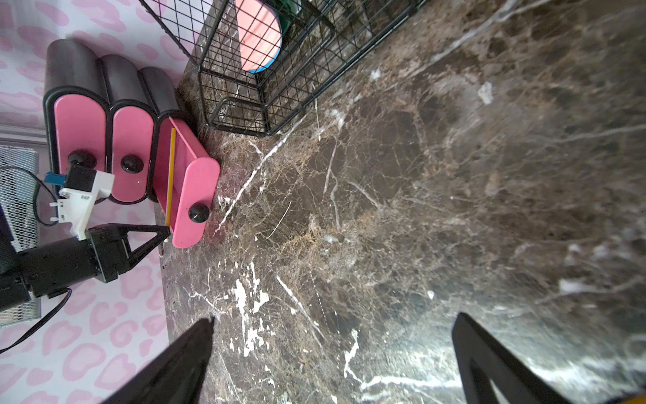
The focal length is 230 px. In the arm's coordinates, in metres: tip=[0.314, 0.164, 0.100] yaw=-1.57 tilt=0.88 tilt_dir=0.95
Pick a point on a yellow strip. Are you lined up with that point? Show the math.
Yellow strip: at (171, 160)
Spot straight below the gripper: (417, 282)
Error right in the image ≈ -0.427 m
Error up in the image ≈ 0.122 m
Image right, in the arm's axes = (cos(yaw), sin(yaw)) = (cos(-1.57), sin(-1.57)) = (0.001, -1.000)
Image up, in the arm's axes = (-sin(yaw), cos(yaw)) = (1.000, 0.001)
Move = error right * image right + error up * image up = -0.427 * (0.001, -1.000) + 0.122 * (1.000, 0.001) = (0.122, 0.427) m
Target = tip + move = (0.314, 0.164) + (0.122, 0.427) = (0.436, 0.591) m
Length of the move = sqrt(0.122^2 + 0.427^2) = 0.444 m
Lined up (within 0.02 m)? 0.444 >= 0.02, so no
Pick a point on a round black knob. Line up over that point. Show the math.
Round black knob: at (198, 211)
Spot straight below the gripper: (417, 282)
Error right in the image ≈ -0.332 m
Error up in the image ≈ 0.037 m
Image right, in the arm's axes = (cos(yaw), sin(yaw)) = (cos(-1.57), sin(-1.57)) = (0.001, -1.000)
Image up, in the arm's axes = (-sin(yaw), cos(yaw)) = (1.000, 0.001)
Move = error right * image right + error up * image up = -0.332 * (0.001, -1.000) + 0.037 * (1.000, 0.001) = (0.037, 0.332) m
Target = tip + move = (0.314, 0.164) + (0.037, 0.332) = (0.351, 0.496) m
Length of the move = sqrt(0.037^2 + 0.332^2) = 0.334 m
Lined up before moving (within 0.02 m)? 0.334 >= 0.02, so no
